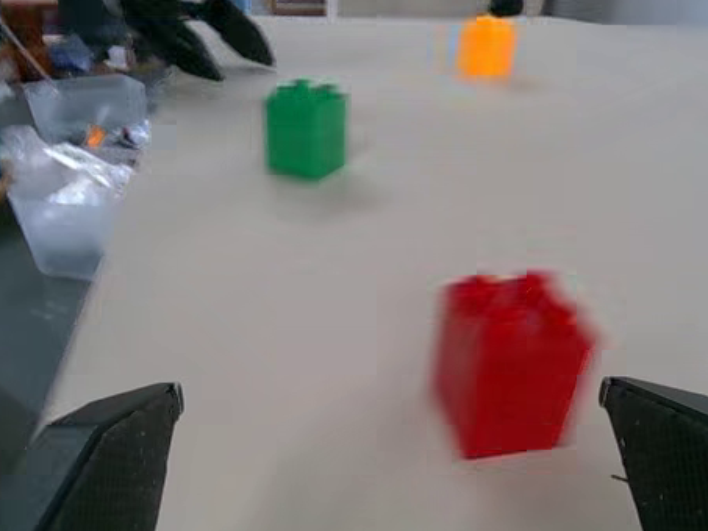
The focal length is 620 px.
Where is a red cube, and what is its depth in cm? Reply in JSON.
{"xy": [510, 364], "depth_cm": 14.6}
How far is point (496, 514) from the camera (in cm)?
15.0
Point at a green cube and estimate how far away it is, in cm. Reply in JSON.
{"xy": [303, 130], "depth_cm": 29.9}
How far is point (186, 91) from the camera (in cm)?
43.7
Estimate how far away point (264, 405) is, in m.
0.180
